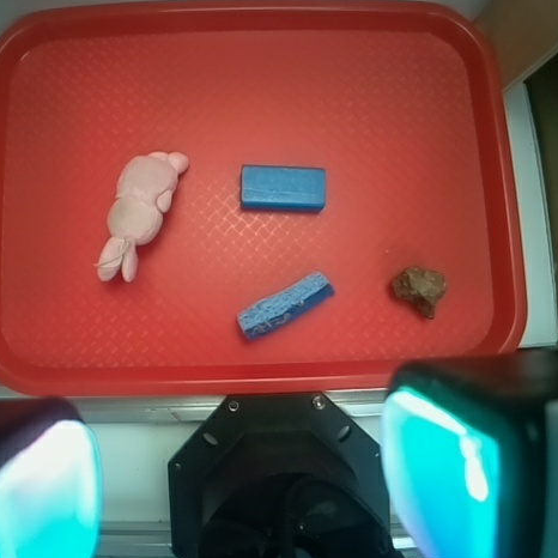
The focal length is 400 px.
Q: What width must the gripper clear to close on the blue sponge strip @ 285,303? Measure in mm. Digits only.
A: 23
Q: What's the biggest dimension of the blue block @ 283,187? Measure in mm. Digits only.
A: 64
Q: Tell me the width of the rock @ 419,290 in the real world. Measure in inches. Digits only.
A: 1.3
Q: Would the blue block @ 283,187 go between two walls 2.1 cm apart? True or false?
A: false
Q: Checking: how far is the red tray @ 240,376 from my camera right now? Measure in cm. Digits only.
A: 27.8
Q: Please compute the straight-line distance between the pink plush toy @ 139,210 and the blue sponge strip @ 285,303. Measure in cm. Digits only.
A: 12.3
